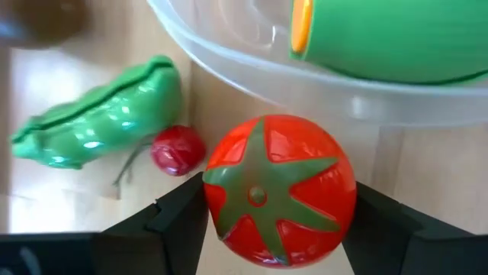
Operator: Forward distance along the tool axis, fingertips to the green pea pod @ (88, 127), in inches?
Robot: That'd be 0.3 in.
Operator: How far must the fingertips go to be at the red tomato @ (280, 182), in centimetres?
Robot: I'd put it at 3.7 cm.
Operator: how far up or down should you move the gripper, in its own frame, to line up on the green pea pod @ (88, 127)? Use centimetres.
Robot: The gripper should go 2.3 cm up.
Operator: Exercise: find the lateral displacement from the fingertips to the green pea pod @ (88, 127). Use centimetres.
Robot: Just about 8.1 cm left.
